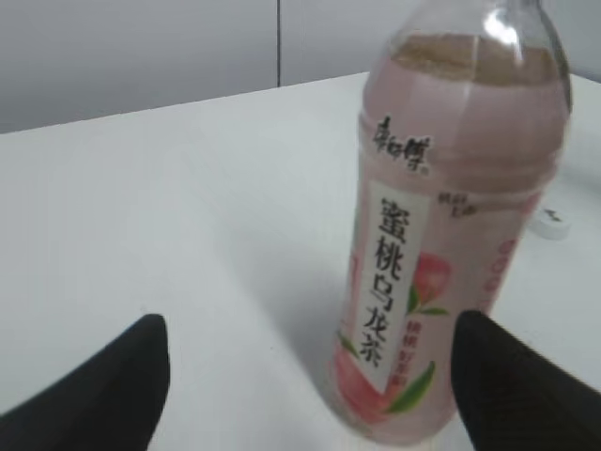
Is point 201,194 located more distant from the camera compared to point 100,290? (yes/no)
Yes
depth of point 556,230
Approximately 32.6 centimetres
Distance of point 382,312 from the lens?
Approximately 15.8 centimetres
Let me know whether point 63,268 is farther from the camera than 50 centimetres. (yes/no)
No
